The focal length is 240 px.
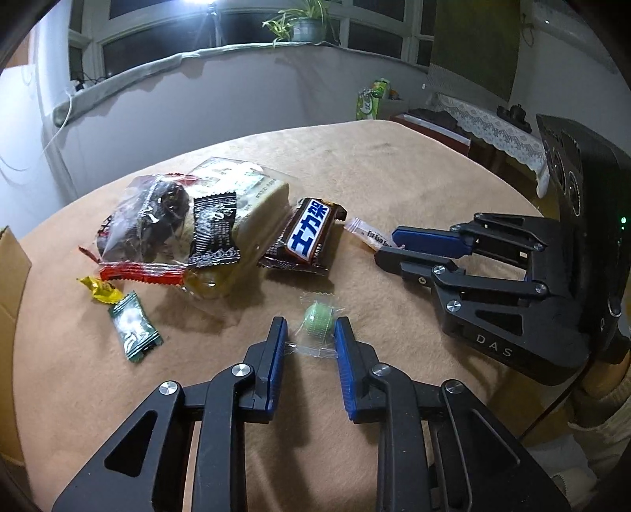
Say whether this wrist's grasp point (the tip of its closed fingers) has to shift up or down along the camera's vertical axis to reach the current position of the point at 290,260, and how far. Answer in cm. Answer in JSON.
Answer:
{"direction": "up", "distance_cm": 3.6}

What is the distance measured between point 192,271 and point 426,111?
124.4 centimetres

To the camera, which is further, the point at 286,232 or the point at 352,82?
the point at 352,82

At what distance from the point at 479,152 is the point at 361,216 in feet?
3.971

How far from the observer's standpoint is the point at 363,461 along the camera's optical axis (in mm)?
78

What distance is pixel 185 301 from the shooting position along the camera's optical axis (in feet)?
0.442

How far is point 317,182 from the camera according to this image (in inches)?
9.34

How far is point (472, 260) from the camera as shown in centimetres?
16.8

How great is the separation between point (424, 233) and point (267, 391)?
14.0 centimetres

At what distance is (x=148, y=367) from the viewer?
103 mm

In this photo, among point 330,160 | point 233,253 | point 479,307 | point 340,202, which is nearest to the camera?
point 479,307

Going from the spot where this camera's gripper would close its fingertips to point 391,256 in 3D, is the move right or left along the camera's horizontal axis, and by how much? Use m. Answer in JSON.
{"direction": "right", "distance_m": 0.052}

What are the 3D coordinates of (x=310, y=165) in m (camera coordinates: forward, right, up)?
(0.265, 0.000, 0.111)

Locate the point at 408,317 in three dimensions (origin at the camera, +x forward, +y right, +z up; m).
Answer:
(0.133, 0.058, -0.033)

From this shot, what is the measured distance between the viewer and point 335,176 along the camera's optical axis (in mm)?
250

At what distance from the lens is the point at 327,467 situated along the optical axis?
78 mm

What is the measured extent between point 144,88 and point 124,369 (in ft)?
2.377

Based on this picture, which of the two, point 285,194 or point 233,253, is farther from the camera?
point 285,194

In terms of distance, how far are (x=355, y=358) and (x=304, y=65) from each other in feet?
2.884

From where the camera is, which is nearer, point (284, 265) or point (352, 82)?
point (284, 265)

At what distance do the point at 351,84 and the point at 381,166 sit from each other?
74.8 centimetres

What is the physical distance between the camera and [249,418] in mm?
64

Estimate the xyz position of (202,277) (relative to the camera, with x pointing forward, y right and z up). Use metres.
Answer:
(0.116, -0.056, -0.008)

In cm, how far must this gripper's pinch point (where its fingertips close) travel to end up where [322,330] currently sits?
1.0

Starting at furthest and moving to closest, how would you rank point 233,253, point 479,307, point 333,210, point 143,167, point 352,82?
point 352,82 → point 143,167 → point 333,210 → point 233,253 → point 479,307

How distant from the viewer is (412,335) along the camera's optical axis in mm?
125

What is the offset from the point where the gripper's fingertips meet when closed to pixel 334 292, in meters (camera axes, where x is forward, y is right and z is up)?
(0.014, 0.014, 0.016)
